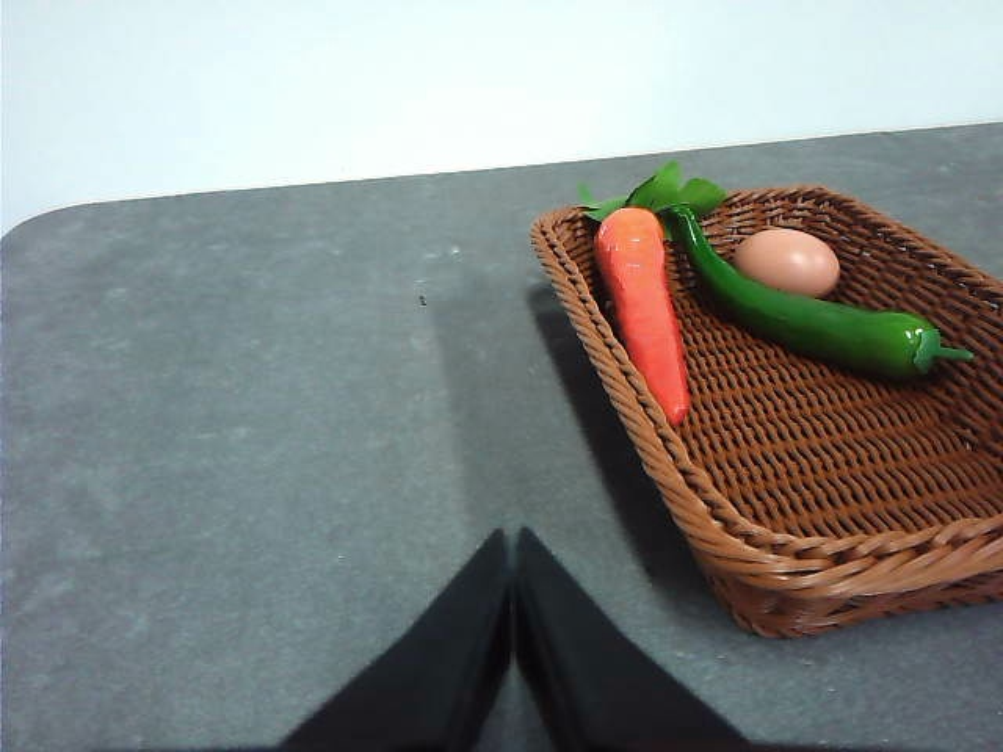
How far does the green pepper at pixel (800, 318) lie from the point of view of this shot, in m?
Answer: 0.37
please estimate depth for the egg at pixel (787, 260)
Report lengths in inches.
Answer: 16
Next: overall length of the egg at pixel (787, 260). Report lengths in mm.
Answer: 59
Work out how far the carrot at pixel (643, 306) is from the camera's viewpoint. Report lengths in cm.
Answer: 36
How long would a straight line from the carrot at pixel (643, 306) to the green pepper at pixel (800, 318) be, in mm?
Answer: 83
